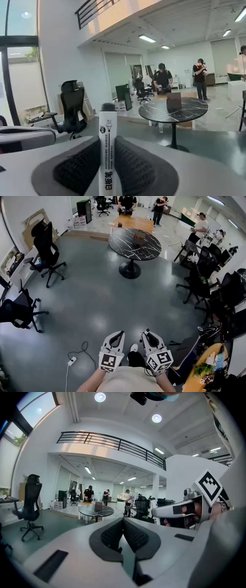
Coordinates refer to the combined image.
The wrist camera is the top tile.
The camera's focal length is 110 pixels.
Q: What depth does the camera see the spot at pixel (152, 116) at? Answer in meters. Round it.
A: 1.22 meters
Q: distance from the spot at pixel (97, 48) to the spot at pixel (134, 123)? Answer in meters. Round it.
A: 3.07 meters
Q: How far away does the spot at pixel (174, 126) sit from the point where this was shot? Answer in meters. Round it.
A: 1.41 meters
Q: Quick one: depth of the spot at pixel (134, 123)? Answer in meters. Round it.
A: 3.04 meters
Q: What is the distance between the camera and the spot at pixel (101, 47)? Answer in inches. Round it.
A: 162 inches
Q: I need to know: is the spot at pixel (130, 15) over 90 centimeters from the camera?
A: yes
